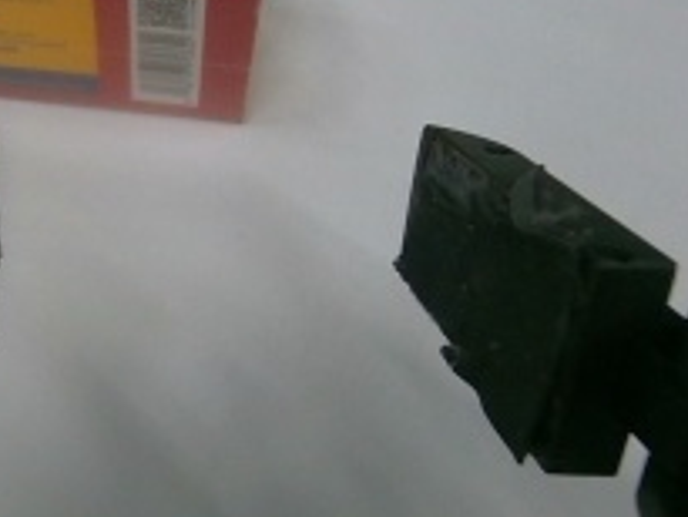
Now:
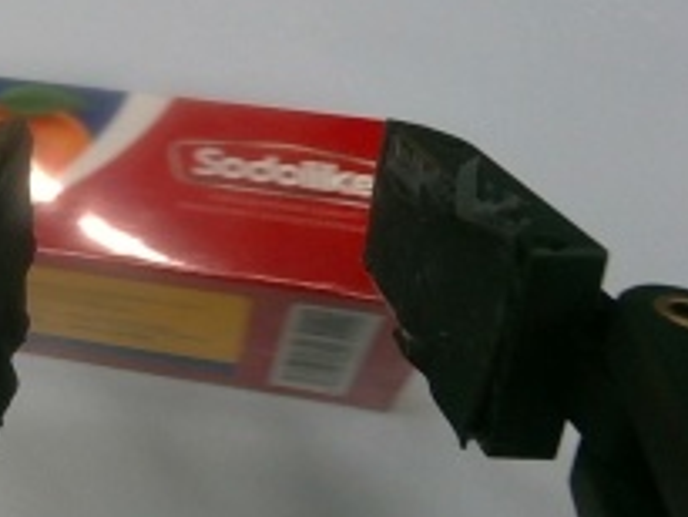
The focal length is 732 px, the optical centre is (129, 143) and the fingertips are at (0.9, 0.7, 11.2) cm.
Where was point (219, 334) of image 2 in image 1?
[73, 35]
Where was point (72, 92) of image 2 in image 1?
out of view
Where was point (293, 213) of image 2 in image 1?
out of view
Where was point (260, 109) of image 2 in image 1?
out of view
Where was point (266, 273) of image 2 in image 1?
out of view
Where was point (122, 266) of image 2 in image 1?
out of view
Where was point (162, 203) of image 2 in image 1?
out of view
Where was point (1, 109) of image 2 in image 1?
out of view
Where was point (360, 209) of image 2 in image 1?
out of view
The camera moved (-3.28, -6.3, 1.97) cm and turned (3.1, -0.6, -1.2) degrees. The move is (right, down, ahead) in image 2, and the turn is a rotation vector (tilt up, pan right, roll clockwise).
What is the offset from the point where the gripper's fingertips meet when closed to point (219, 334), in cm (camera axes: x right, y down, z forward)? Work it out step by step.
In image 1: (73, 35)
Lens distortion: small
With the camera's turn undone = (73, 35) rotated by (-3.1, 0.6, 1.2) degrees = (83, 74)
Parallax in y = 74 - 334 = -260 px
Pixels from centre = 74 - 143 = -69 px
Depth = (focal length × move down - pixels from centre × move ahead) / parallax = (732 × (-6.3) - (-69) × 1.97) / (-260) = (-4611.6 - (-135.93)) / (-260) = -4475.67 / (-260) = 17.2 cm
Right of the camera = (x - centre x) × depth / focal length = (219 - 129) × 17.2 / 732 = 2.1 cm
Down from the camera = (y - centre y) × depth / focal length = (334 - 143) × 17.2 / 732 = 4.5 cm
From the fingertips = (right, down, depth) - fingertips = (2.1, 4.5, 17.2) - (0.9, 0.7, 11.2) = (1.2, 3.8, 6.0) cm
Between the fingers? no
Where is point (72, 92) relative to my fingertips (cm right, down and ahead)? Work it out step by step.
In image 1: out of view, so can't triangulate
Depth by eye ≈ 18.9 cm
Right of the camera = (x - centre x) × depth / focal length = (72 - 129) × 18.9 / 732 = -1.5 cm
Down from the camera = (y - centre y) × depth / focal length = (92 - 143) × 18.9 / 732 = -1.3 cm
From the fingertips = (right, down, depth) - fingertips = (-1.5, -1.3, 18.9) - (0.9, 0.7, 11.2) = (-2.4, -2.0, 7.7) cm
Between the fingers? no
